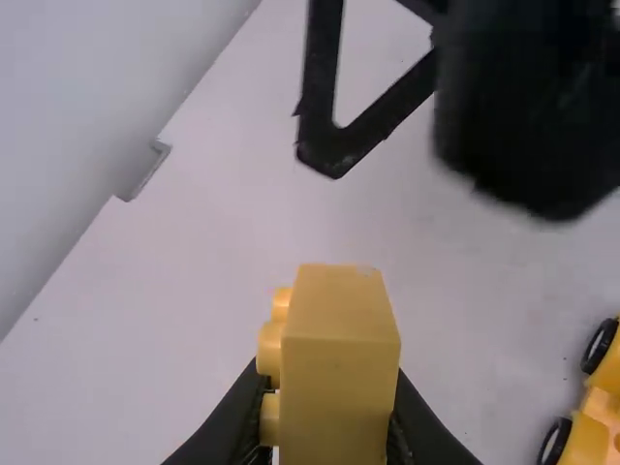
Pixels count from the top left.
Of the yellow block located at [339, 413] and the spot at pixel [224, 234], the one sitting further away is the spot at pixel [224, 234].
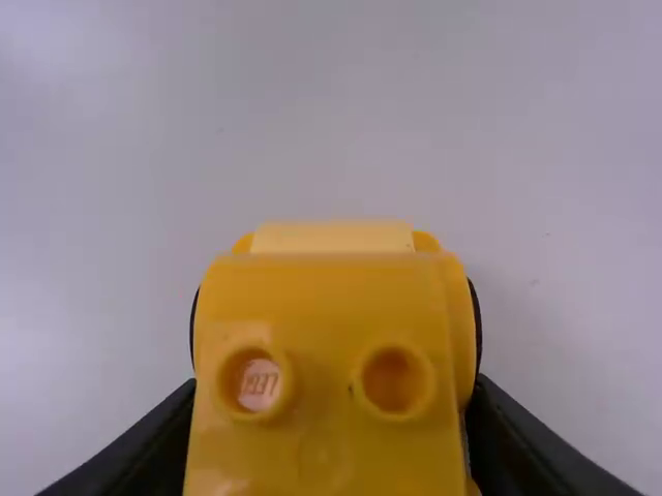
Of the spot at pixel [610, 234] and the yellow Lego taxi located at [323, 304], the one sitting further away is the spot at pixel [610, 234].
